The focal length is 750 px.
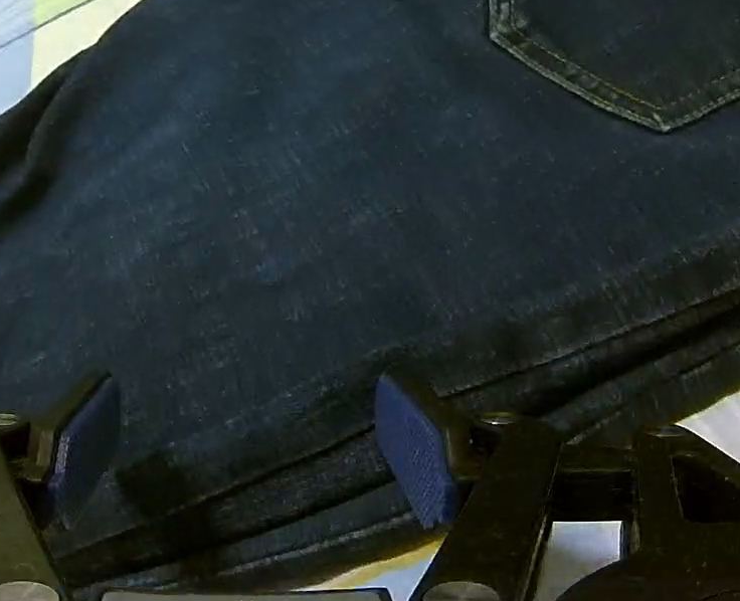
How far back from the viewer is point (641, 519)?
0.248 ft

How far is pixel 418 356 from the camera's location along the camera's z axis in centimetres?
17.1

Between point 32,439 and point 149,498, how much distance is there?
0.266 ft

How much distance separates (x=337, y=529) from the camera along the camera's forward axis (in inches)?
6.41

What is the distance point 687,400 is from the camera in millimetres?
162

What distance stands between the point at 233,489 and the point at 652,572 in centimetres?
11.8

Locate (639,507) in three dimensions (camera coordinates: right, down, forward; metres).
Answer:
(0.031, 0.024, 0.078)

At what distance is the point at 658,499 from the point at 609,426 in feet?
0.29

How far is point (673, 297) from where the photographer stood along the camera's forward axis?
16.2cm

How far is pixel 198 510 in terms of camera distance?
16.7 centimetres

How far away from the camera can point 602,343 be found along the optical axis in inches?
6.46

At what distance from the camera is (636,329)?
163 millimetres

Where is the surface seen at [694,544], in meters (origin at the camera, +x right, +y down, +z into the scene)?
(0.034, 0.026, 0.070)

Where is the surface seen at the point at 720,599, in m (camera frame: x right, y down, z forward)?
(0.033, 0.028, 0.061)

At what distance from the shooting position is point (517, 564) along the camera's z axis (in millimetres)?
70
